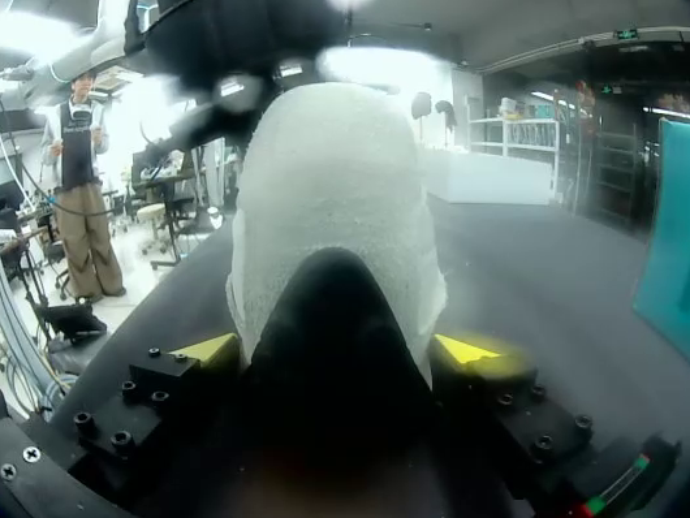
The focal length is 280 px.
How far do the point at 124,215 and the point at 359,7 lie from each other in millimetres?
5149

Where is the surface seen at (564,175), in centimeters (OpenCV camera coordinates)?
(276.4, -99.3, 251.0)

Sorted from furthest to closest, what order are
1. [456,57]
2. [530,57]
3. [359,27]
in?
[456,57] → [359,27] → [530,57]

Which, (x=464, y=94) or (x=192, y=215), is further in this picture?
(x=464, y=94)

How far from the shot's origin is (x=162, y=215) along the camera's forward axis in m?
2.197

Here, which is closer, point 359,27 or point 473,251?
point 473,251

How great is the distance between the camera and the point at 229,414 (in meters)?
0.091

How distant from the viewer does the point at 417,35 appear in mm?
3697

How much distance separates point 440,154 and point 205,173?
2.056 meters

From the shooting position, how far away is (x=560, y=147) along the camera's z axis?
237.6 centimetres

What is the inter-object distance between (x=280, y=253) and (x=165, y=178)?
7.050ft

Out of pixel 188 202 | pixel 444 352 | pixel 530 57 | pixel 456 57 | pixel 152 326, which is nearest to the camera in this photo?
pixel 444 352

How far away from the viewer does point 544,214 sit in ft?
1.383

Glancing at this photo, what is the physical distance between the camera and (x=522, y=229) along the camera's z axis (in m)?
0.333

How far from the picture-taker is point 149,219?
7.214ft

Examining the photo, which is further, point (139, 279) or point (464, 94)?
point (464, 94)

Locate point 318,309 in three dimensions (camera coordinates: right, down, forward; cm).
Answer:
(-0.7, 1.4, 7.5)

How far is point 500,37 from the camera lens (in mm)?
2778

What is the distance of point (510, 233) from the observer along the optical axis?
0.318m

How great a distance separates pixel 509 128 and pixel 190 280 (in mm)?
4507

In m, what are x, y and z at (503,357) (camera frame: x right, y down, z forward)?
(0.053, 0.034, 0.078)

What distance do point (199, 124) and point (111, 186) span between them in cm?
529.8

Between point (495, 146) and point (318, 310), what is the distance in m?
4.952
